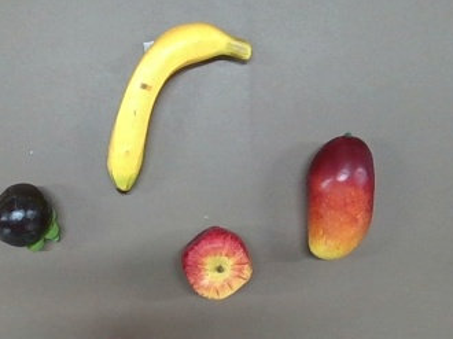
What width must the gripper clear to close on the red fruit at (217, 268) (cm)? Around 6.4 cm, I'd say.
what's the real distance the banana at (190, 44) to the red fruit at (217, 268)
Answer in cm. They're about 21.2 cm apart.
